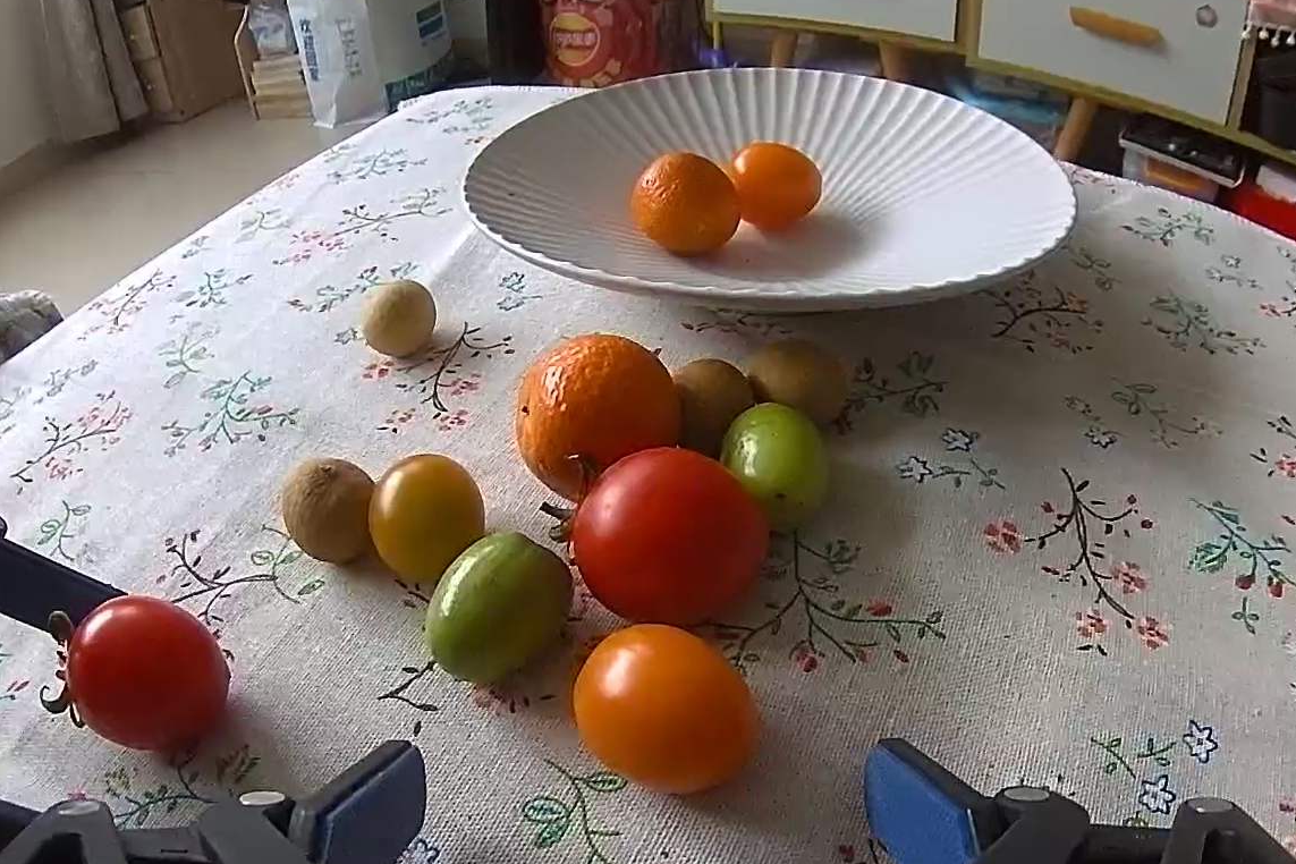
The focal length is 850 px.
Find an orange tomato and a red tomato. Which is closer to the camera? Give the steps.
Orange tomato: pixel (666, 714), depth ~ 14.6 cm
Red tomato: pixel (666, 540), depth ~ 16.8 cm
Depths: 14.6 < 16.8
Answer: orange tomato
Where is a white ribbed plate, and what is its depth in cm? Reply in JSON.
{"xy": [937, 202], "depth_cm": 27.4}
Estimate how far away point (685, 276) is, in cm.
26.0
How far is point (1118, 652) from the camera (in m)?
0.170
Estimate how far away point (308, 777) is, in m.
0.166
